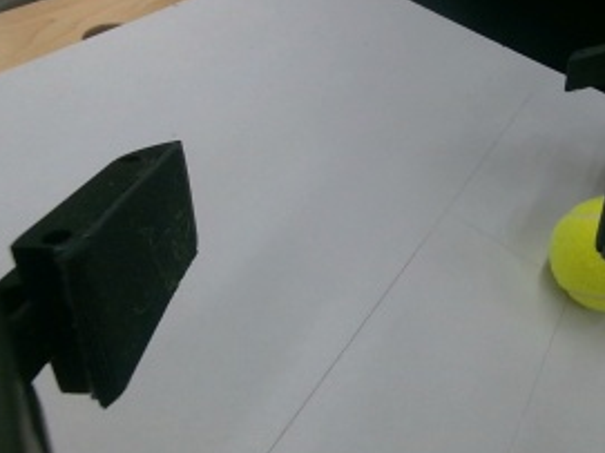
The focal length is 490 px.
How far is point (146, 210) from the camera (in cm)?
7.9
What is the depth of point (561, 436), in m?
0.239
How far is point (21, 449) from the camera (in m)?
0.041
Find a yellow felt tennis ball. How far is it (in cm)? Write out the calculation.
Pixel: (583, 273)
Edges: (570, 211), (603, 310)
Size in the image = √((603 − 570)² + (310 − 211)²) = 104 px
Physical size ≈ 5.8 cm
Distance = focal length × physical size ÷ size in the image = 490 × 5.8 ÷ 104 = 27.3 cm
